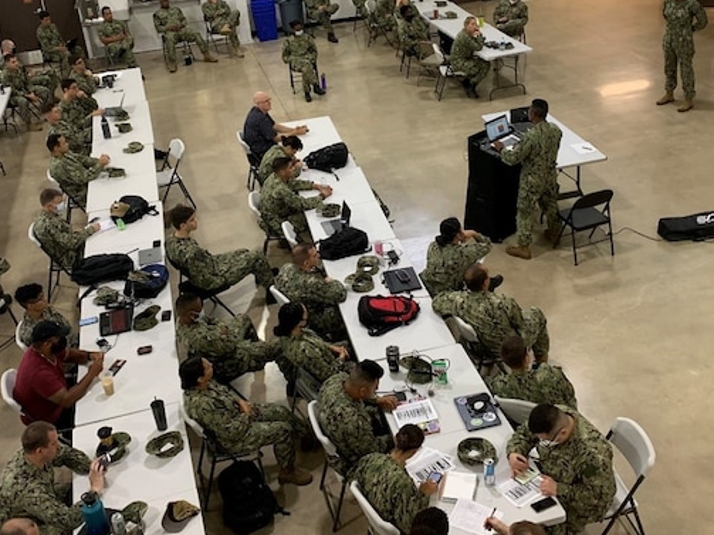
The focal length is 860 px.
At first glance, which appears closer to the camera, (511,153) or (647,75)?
(511,153)

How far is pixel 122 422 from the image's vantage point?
19.0 feet

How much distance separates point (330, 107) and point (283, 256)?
170 inches

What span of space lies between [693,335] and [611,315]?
0.72 m

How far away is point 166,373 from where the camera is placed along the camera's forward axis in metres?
6.21

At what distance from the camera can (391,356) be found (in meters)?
6.01

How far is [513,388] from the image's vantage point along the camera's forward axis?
18.9 ft

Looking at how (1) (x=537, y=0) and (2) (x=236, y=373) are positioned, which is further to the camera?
(1) (x=537, y=0)

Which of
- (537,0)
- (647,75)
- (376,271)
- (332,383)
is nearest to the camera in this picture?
(332,383)

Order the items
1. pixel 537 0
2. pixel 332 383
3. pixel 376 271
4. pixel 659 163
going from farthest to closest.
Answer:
pixel 537 0 > pixel 659 163 > pixel 376 271 > pixel 332 383

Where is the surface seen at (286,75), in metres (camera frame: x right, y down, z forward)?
(-1.20, -3.25, 14.38)

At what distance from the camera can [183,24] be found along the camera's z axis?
1527cm

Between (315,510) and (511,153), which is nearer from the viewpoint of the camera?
(315,510)

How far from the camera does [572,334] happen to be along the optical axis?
7581 mm

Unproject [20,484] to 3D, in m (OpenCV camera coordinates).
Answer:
(-1.92, 1.23, 5.04)

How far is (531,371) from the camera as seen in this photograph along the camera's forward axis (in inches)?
228

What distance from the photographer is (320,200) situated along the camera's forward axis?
8.26 meters

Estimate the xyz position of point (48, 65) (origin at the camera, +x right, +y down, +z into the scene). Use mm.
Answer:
(-5319, -3487, 14738)

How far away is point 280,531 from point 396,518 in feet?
4.56

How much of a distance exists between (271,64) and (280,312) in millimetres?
9808

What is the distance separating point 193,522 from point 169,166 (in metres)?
6.70

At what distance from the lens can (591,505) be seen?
5.04m

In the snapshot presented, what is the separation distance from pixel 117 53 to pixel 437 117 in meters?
6.42
